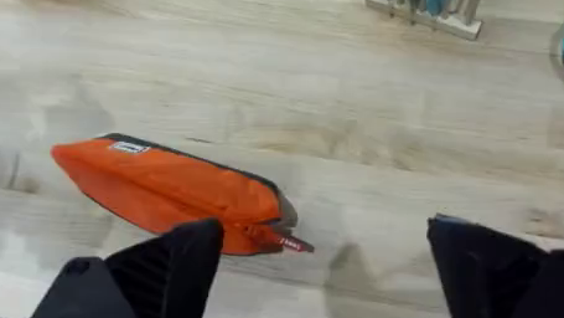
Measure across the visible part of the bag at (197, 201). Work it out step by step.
Actual span ~ 23.2 cm
Edge pixels: (54, 157), (288, 229)
Span in pixels = sqrt((288 - 54)**2 + (229 - 157)**2) = 245 px
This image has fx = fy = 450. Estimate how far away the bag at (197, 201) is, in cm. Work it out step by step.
Depth = focal length * actual span / span in pixels = 450 * 23.2 / 245 = 42.6 cm
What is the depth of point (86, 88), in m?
0.532
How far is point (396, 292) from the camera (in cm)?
44.9
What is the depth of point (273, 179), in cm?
48.5
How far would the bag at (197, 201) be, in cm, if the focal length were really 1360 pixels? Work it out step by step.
Depth = focal length * actual span / span in pixels = 1360 * 23.2 / 245 = 128.8 cm
